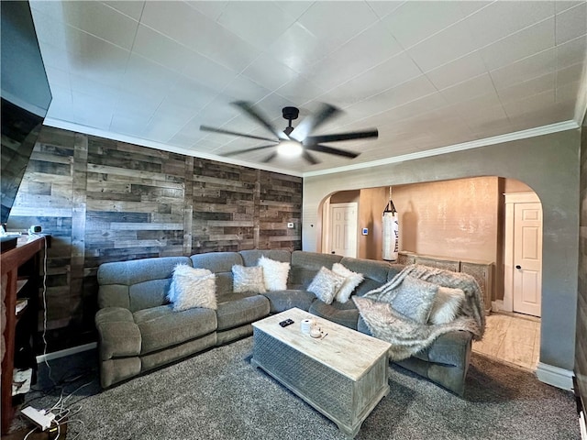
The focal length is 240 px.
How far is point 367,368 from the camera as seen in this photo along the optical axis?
1.81 metres

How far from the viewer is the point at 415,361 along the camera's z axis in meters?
2.41

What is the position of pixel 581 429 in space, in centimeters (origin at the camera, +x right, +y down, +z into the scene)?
(211, 154, 176)

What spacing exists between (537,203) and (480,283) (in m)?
1.74

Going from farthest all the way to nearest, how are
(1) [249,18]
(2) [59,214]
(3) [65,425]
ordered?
(2) [59,214] > (3) [65,425] > (1) [249,18]

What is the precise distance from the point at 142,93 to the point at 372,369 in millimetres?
3081

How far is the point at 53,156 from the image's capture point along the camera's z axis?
9.06 ft

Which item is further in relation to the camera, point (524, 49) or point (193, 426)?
point (193, 426)

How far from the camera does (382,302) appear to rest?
3092 mm

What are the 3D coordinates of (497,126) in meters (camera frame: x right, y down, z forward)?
(2.19, -1.00, 2.57)

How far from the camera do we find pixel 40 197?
267cm

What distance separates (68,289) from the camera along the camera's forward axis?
2.83 meters

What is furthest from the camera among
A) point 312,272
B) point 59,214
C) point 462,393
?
point 312,272

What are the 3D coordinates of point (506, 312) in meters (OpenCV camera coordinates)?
(3.97, 1.71, 4.46)

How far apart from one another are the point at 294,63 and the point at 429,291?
2.52 meters

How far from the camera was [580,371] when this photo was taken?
204cm

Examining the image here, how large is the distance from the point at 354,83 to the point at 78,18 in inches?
69.1

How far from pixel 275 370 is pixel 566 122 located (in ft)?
12.2

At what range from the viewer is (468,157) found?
10.2ft

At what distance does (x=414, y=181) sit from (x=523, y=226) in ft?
8.44

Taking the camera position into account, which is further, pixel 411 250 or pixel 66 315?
pixel 411 250

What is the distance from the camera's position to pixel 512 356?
9.54 ft

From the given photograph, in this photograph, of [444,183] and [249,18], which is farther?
[444,183]
